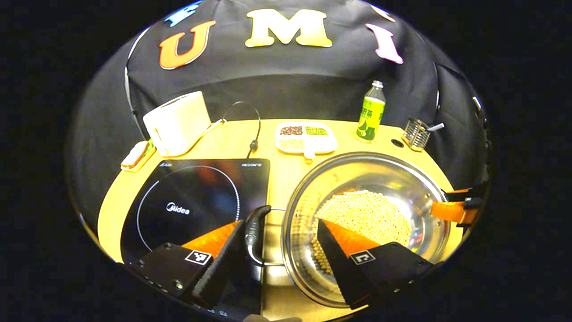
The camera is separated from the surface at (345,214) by 18 centimetres.
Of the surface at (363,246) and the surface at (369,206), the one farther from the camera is the surface at (369,206).
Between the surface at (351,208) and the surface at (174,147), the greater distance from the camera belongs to the surface at (174,147).
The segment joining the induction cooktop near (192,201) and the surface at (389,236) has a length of 30 centimetres.
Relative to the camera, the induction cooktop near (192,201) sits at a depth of 17 centimetres.
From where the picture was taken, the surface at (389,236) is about 14 centimetres away.
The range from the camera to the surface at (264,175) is 22 centimetres.
